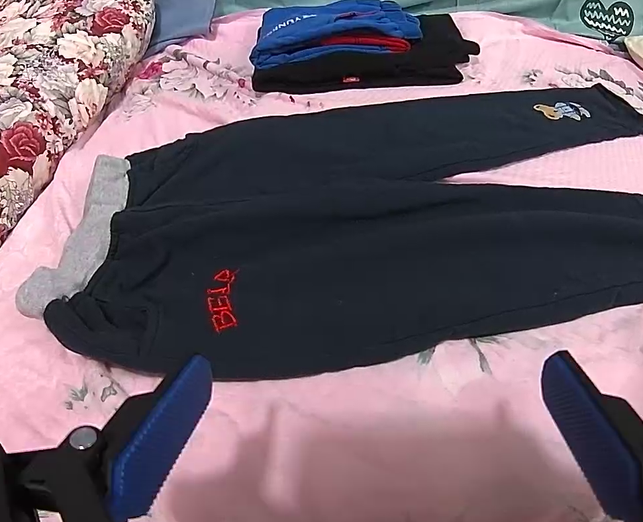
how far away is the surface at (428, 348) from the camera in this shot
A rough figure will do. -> It's about 0.21 m away.
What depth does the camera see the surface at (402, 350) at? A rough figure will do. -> The surface at (402, 350) sits about 0.21 m away.
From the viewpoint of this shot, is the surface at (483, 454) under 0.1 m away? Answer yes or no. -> No.
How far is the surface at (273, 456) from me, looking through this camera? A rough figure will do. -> Around 0.17 m.
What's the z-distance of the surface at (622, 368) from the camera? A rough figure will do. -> I'd estimate 0.18 m.
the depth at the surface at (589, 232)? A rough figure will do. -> That's 0.26 m.
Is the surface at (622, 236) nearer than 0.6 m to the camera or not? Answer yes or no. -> Yes.
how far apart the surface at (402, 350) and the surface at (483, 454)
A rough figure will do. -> About 0.07 m apart.
